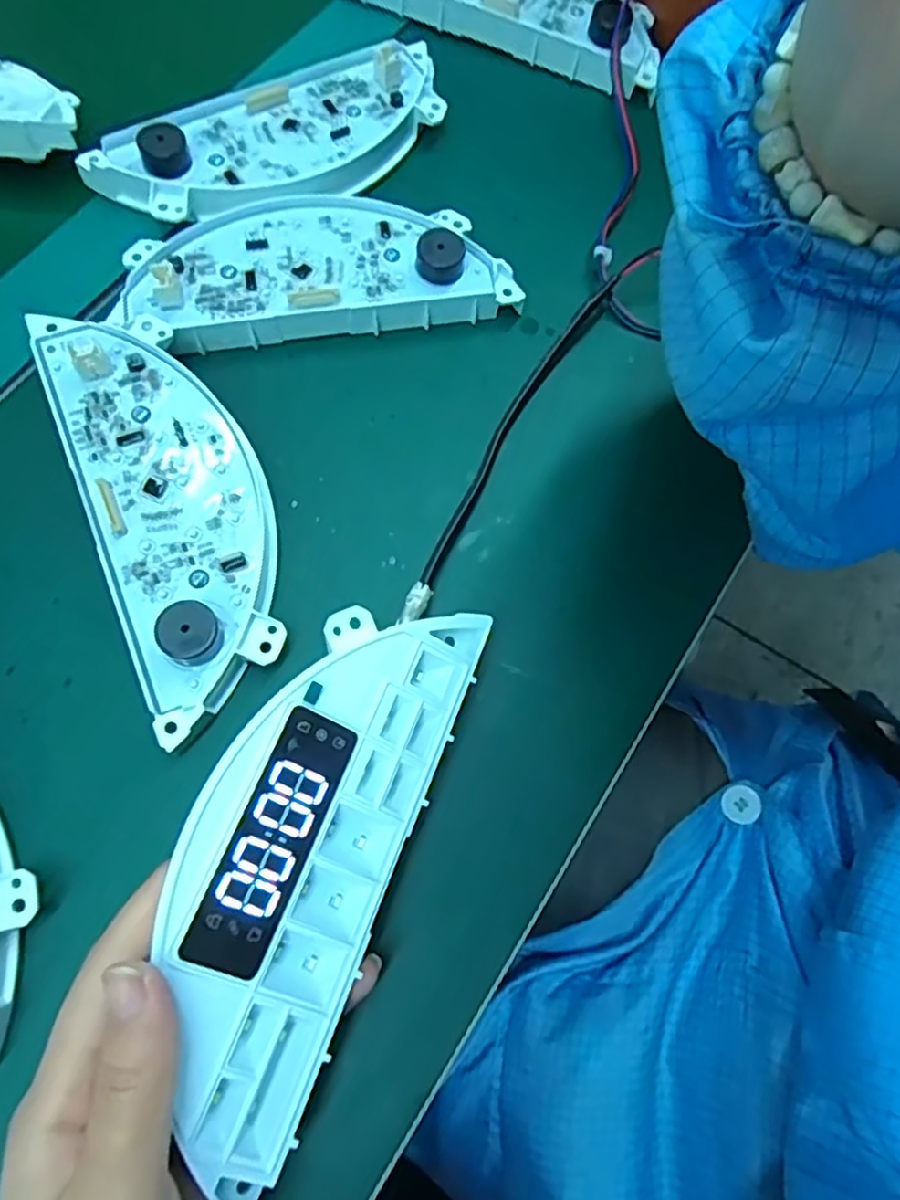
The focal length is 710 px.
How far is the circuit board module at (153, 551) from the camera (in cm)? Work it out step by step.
Edges: (36, 314), (179, 749)
Real span ≈ 17.8 cm
Span in pixels = √((179 − 36)² + (749 − 314)²) = 458 px
Depth = focal length × real span ÷ span in pixels = 710 × 17.8 ÷ 458 = 27.6 cm
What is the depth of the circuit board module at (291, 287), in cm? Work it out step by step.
Edges: (107, 320), (514, 276)
Real span ≈ 18.5 cm
Span in pixels = √((514 − 107)² + (320 − 276)²) = 409 px
Depth = focal length × real span ÷ span in pixels = 710 × 18.5 ÷ 409 = 32.1 cm
